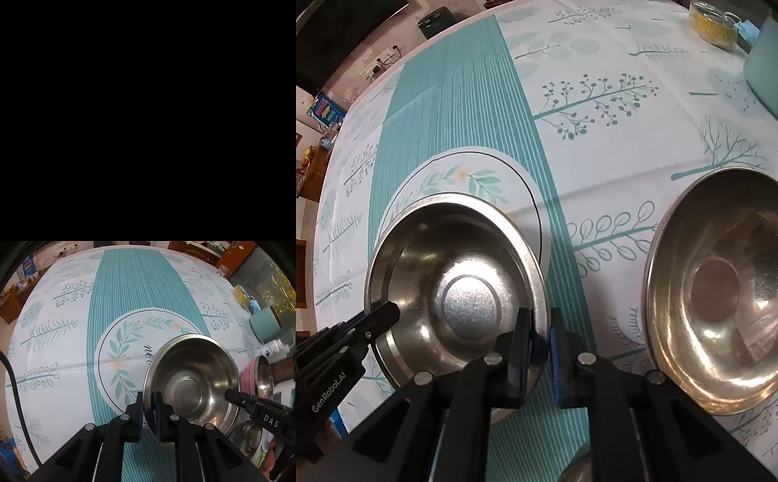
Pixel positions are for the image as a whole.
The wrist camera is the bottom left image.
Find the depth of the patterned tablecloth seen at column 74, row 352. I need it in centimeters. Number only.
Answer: 14.7
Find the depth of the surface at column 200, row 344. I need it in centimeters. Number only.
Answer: 14.0
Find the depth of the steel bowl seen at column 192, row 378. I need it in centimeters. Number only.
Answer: 16.7
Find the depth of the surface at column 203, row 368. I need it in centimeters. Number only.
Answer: 16.2
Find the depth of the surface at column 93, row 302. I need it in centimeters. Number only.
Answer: 17.4
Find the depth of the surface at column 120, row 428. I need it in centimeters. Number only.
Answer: 6.5
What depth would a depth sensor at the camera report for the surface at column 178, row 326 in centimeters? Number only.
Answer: 19.2
